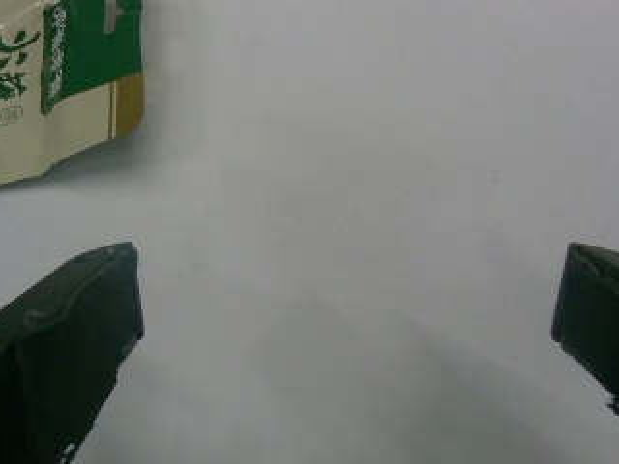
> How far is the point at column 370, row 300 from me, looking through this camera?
14 centimeters.
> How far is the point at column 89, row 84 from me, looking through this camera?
16 centimeters.
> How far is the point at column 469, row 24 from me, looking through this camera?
20 centimeters.
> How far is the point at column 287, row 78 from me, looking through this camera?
19 centimeters.
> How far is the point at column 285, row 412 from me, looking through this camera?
12 centimeters.
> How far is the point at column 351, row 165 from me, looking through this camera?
16 centimeters.
